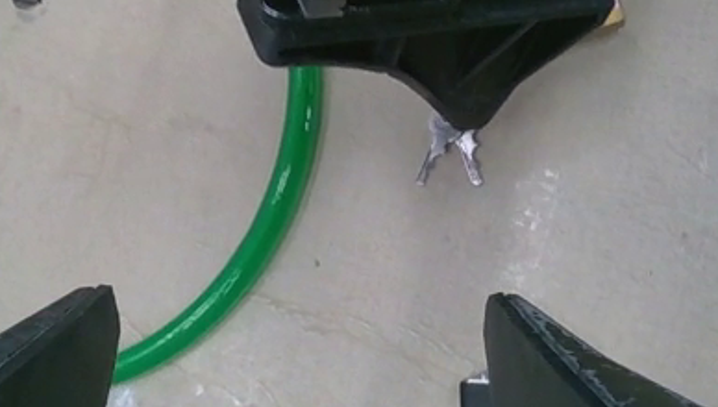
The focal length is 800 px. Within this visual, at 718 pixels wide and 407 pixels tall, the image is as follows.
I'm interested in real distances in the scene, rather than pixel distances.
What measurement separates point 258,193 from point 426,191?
0.07m

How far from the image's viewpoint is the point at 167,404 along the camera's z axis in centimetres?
32.4

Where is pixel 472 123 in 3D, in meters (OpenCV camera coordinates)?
(0.039, -0.028, 0.272)

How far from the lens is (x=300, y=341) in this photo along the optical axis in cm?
31.3

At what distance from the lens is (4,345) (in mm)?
110

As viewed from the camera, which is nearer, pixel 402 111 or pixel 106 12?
pixel 402 111

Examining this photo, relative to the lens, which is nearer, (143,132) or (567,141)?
(567,141)

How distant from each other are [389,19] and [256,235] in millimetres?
145

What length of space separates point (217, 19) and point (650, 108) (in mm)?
182

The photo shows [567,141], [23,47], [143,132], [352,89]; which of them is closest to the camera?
[567,141]

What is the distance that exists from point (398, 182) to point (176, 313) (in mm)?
107

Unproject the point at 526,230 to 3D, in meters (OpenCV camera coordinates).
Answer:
(0.061, 0.010, 0.295)

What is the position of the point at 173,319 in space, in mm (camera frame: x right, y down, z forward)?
(-75, 46, 320)

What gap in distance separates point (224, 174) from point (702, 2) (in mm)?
196

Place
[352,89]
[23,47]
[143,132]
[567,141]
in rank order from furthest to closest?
[23,47] → [143,132] → [352,89] → [567,141]

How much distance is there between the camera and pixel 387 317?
1.000 feet

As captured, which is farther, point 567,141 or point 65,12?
point 65,12

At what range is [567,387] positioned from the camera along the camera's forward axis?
3.84 inches

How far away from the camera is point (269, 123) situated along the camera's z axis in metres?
0.33

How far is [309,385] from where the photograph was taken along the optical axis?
309mm

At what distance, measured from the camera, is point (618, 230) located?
11.28 inches

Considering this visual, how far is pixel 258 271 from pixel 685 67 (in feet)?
0.58

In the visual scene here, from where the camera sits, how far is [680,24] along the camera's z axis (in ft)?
0.95
